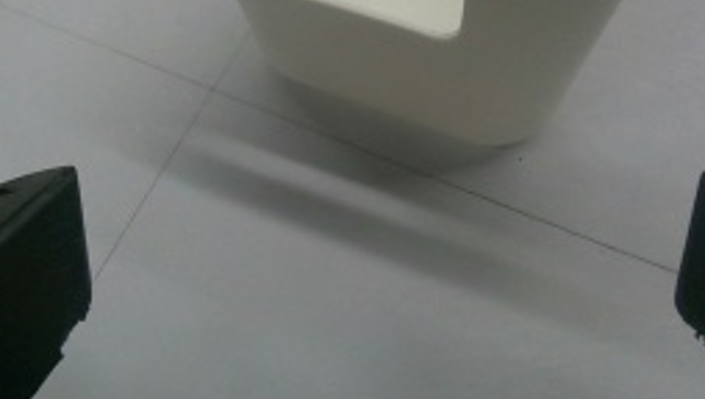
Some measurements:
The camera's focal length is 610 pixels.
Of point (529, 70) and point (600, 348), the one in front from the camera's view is point (529, 70).
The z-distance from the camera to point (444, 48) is 4.9 in.
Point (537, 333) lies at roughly 6.1 in from the camera.
